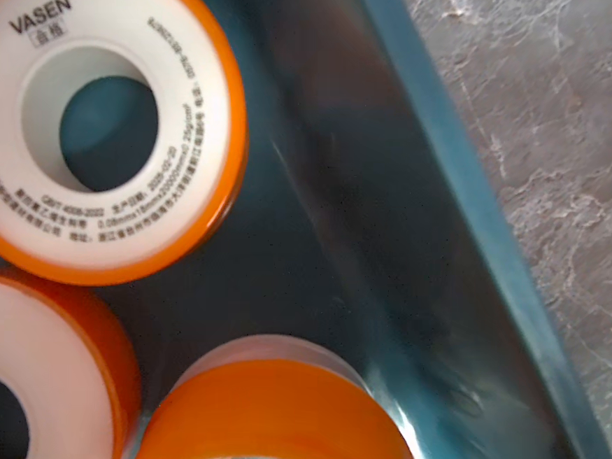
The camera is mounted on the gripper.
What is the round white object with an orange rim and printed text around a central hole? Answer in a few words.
A roll of thread seal tape
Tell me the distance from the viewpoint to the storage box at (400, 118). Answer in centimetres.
7.6 cm
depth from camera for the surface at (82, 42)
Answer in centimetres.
10.2 cm
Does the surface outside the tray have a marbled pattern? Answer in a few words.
Yes, it looks marbled.
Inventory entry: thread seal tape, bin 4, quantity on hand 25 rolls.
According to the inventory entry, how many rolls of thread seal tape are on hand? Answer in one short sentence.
There are 25 rolls on hand.
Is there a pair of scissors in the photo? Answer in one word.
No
